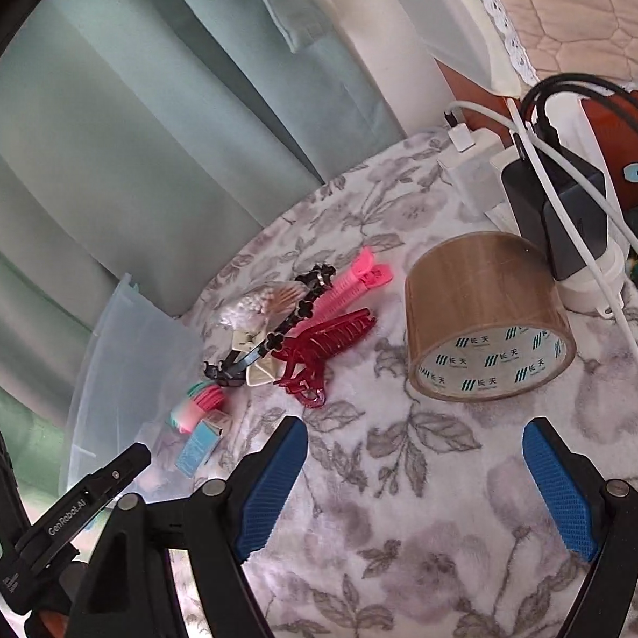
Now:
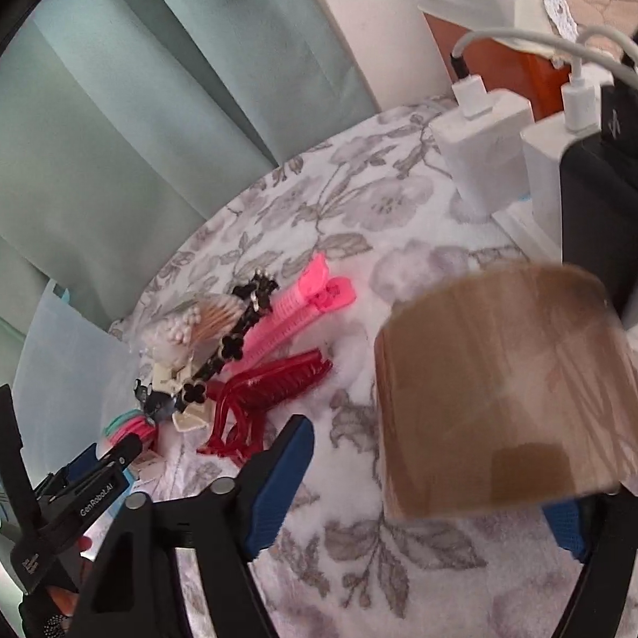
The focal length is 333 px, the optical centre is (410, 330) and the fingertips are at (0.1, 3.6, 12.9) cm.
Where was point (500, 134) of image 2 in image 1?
[481, 160]
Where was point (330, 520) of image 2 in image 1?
[372, 427]
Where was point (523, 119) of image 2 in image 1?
[495, 148]
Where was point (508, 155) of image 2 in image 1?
[487, 174]
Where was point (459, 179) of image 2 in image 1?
[460, 192]
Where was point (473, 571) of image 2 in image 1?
[472, 451]
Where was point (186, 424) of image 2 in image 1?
[256, 379]
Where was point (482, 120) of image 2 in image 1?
[469, 152]
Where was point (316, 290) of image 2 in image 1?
[364, 271]
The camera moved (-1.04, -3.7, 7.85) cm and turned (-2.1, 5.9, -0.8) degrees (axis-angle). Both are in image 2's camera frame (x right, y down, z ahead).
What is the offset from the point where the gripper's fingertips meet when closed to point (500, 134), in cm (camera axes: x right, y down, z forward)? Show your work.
Same point in image 1: (481, 160)
Lens distortion: significant, but it mostly cancels in the depth
Corrected for the turn = (481, 160) rotated by (2.1, -5.9, 0.8) degrees = (449, 148)
Shift in x = 449 - 500 = -51 px
Pixels from centre = 449 - 410 = 39 px
Depth = (focal length · move right - pixels from centre · move ahead) / shift = (333 · (-1.04) - 39 · 7.85) / (-51) = (-346.32 - 306.15) / (-51) = -652.47 / (-51) = 12.8 cm
Right of the camera ≈ 4.1 cm
Down from the camera ≈ -8.9 cm
From the fingertips = (right, down, depth) - fingertips = (4.1, -8.9, 12.8) - (0.1, 3.6, 12.9) = (4.0, -12.5, -0.1) cm
Would closing now pinch that exact spot? no
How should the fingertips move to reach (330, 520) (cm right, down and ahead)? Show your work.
Same point in image 1: (372, 427)
Lens distortion: too large to triangulate
Depth by eye ≈ 14.6 cm
Right of the camera ≈ -4.1 cm
Down from the camera ≈ 9.7 cm
From the fingertips = (right, down, depth) - fingertips = (-4.1, 9.7, 14.6) - (0.1, 3.6, 12.9) = (-4.2, 6.1, 1.7) cm
Would closing now pinch that exact spot? no
